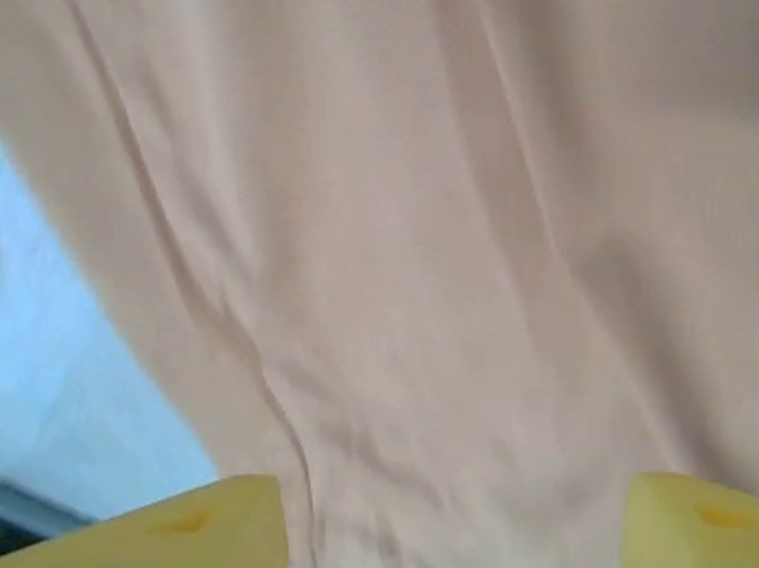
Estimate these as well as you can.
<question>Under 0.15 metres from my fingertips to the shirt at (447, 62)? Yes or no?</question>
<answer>Yes</answer>
